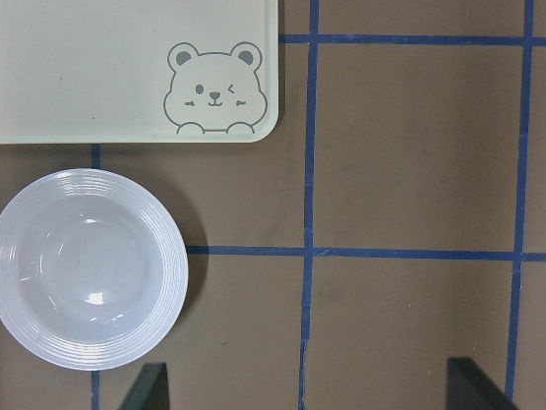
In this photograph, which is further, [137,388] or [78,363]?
[78,363]

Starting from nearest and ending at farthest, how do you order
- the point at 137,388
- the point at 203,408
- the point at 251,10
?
the point at 137,388
the point at 251,10
the point at 203,408

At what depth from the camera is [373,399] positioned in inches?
21.02

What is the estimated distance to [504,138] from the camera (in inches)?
20.11

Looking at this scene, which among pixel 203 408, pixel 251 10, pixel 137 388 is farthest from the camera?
pixel 203 408

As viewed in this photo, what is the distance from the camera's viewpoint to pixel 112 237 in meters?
0.520

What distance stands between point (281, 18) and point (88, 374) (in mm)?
468

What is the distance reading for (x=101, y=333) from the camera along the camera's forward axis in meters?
0.516

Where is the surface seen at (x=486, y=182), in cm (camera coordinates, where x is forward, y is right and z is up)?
(51.4, 23.9, 2.5)

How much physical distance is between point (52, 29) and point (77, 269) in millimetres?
273

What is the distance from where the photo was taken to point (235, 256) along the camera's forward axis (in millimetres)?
526

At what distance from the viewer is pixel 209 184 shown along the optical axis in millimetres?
521

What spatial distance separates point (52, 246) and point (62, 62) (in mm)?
208

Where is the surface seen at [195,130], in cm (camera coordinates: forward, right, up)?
(51.4, -8.7, 8.4)

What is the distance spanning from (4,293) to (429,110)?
1.681 feet

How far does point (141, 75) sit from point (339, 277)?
1.051 feet

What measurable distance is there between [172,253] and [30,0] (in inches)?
12.79

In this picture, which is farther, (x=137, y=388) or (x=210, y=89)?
(x=210, y=89)

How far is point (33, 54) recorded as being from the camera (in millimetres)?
512

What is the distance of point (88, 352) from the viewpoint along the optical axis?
1.670 ft

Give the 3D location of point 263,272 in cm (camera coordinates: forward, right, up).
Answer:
(52.6, -1.1, -7.8)

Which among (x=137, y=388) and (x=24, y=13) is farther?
(x=24, y=13)

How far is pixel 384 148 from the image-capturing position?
1.688 ft
